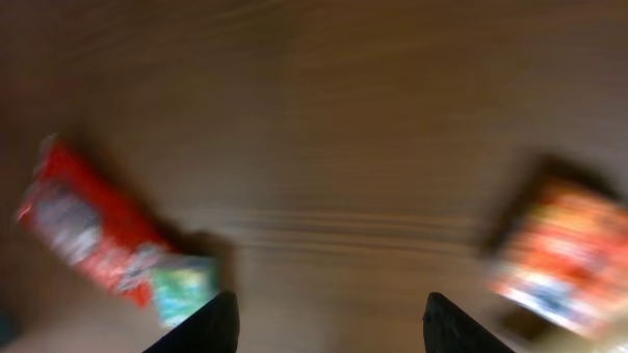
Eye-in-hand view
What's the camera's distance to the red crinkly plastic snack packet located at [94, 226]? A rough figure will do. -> 0.32 m
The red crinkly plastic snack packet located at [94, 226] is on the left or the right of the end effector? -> Left
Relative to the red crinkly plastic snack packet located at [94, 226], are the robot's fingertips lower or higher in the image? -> Lower
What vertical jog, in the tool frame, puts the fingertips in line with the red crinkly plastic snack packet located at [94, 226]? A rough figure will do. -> 0.10 m down
